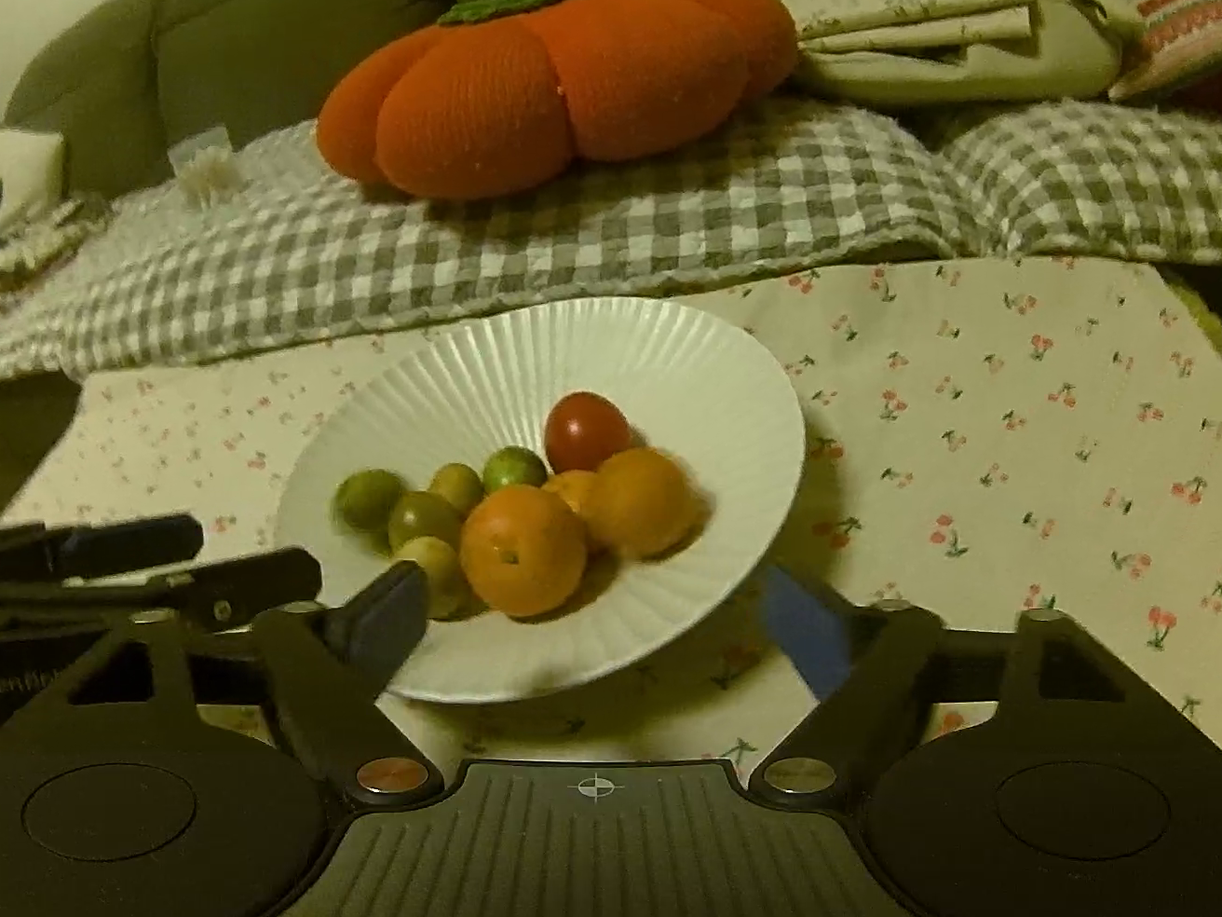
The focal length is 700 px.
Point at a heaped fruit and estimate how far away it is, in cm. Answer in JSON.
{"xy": [522, 553], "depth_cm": 21.0}
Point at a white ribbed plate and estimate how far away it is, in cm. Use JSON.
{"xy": [708, 397], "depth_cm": 28.0}
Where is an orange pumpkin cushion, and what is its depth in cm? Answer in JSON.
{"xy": [491, 99], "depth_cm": 37.2}
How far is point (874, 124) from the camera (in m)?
0.450
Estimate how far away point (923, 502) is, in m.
0.244
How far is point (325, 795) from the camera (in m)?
0.054
